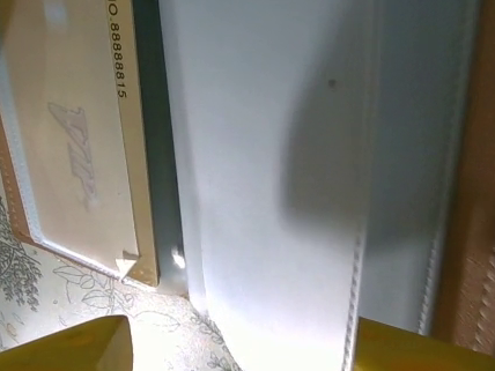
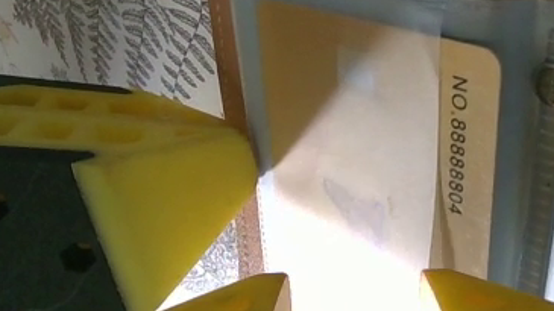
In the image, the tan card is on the right.
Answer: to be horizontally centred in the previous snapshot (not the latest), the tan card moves right.
